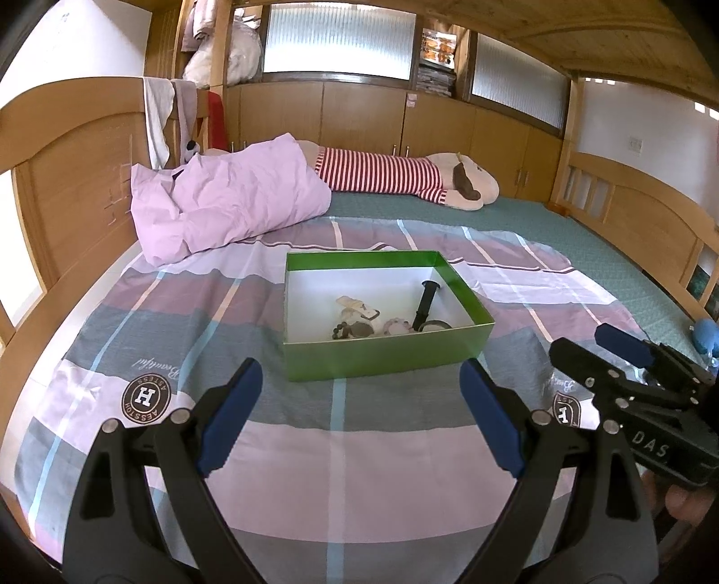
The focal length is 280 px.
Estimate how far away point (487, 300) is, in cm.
50.2
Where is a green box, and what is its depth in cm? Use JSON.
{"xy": [388, 280], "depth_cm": 50.2}
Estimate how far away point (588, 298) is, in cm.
54.4
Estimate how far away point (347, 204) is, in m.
0.92
